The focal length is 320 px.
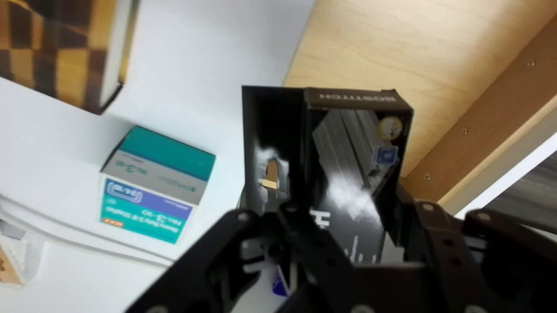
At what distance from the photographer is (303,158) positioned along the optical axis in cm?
13.7

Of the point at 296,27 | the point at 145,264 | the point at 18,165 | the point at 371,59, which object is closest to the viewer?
the point at 296,27

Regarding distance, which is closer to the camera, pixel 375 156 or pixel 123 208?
pixel 375 156

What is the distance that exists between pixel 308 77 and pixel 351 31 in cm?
7.3

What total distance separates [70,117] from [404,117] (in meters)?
0.266

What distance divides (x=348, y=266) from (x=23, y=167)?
355 mm

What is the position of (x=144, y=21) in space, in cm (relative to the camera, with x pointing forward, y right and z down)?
(20.7, -8.8, -8.8)

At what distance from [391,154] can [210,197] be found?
22.7 centimetres

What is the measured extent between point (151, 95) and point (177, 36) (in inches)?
2.20

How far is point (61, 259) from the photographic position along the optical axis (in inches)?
17.46

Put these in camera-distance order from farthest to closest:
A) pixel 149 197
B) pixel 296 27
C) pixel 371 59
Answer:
pixel 371 59 > pixel 149 197 > pixel 296 27

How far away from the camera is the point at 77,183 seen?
12.75 inches

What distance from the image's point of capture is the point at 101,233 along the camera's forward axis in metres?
0.386

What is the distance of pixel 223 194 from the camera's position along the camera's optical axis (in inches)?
12.51

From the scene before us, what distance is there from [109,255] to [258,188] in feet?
1.156

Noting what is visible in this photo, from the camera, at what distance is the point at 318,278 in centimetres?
8.1

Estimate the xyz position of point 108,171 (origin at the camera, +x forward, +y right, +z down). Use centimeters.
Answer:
(22.9, -12.4, 1.0)

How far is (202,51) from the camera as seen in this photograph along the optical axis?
0.711ft

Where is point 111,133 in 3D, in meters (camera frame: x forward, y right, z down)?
(0.274, -0.146, -0.021)

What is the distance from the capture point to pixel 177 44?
215 millimetres

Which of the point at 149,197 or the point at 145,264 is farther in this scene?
the point at 145,264

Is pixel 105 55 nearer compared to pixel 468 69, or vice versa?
pixel 105 55

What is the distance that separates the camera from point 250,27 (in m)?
0.203
